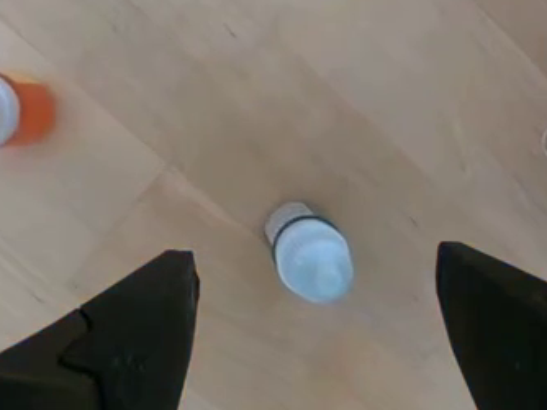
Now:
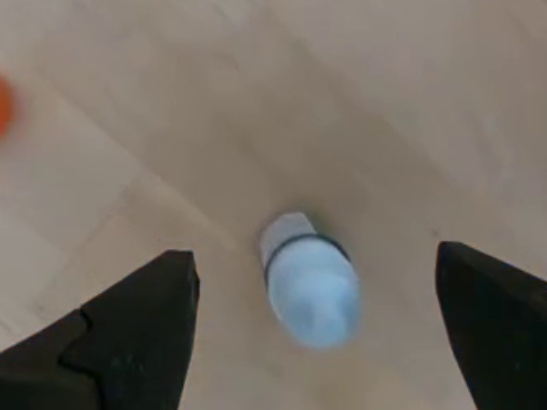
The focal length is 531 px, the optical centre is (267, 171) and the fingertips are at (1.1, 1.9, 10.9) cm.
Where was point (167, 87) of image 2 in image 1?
[188, 96]
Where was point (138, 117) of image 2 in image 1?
[162, 120]
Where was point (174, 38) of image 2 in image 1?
[194, 55]
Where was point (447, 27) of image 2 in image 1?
[421, 48]
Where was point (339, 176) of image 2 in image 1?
[333, 170]
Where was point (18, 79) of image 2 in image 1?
[62, 88]
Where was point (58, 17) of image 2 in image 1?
[97, 37]
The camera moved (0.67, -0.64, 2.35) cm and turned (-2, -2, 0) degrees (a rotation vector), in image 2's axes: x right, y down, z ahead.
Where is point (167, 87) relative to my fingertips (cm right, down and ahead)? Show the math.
Match in image 1: (188, 96)
Lens distortion: small
Corrected for the turn = (188, 96) rotated by (2, 2, 0) degrees = (206, 77)
Parallax in x = 206 - 167 = 39 px
Pixels from centre = 206 - 267 = -61 px
Depth = (focal length * move right - pixels from centre * move ahead) / parallax = (531 * 0.67 - (-61) * 2.35) / 39 = (355.77 - (-143.35)) / 39 = 499.12 / 39 = 12.8 cm
Right of the camera = (x - centre x) * depth / focal length = (167 - 267) * 12.8 / 531 = -2.4 cm
Down from the camera = (y - centre y) * depth / focal length = (87 - 171) * 12.8 / 531 = -2.0 cm
From the fingertips = (right, down, depth) - fingertips = (-2.4, -2.0, 12.8) - (1.1, 1.9, 10.9) = (-3.5, -3.9, 1.9) cm
Between the fingers? no
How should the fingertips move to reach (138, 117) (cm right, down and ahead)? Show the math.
Match in image 1: (162, 120)
Lens distortion: small
Corrected for the turn = (162, 120) rotated by (2, 2, 0) degrees = (181, 102)
Parallax in x = 181 - 138 = 43 px
Pixels from centre = 181 - 267 = -86 px
Depth = (focal length * move right - pixels from centre * move ahead) / parallax = (531 * 0.67 - (-86) * 2.35) / 43 = (355.77 - (-202.1)) / 43 = 557.87 / 43 = 13.0 cm
Right of the camera = (x - centre x) * depth / focal length = (138 - 267) * 13.0 / 531 = -3.2 cm
Down from the camera = (y - centre y) * depth / focal length = (117 - 171) * 13.0 / 531 = -1.3 cm
From the fingertips = (right, down, depth) - fingertips = (-3.2, -1.3, 13.0) - (1.1, 1.9, 10.9) = (-4.3, -3.2, 2.1) cm
Between the fingers? no
